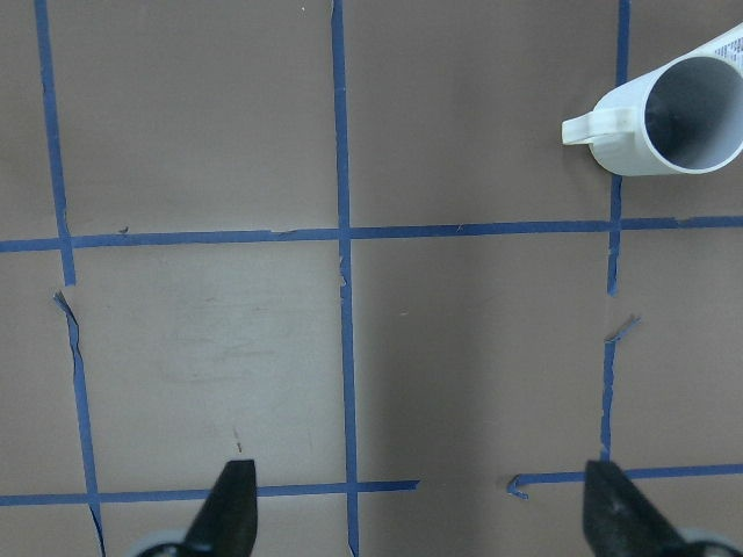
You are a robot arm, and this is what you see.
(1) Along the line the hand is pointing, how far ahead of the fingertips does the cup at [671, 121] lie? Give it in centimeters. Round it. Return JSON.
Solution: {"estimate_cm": 31}
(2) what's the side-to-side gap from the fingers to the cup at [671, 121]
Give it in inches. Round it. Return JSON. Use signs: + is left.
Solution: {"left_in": -9}
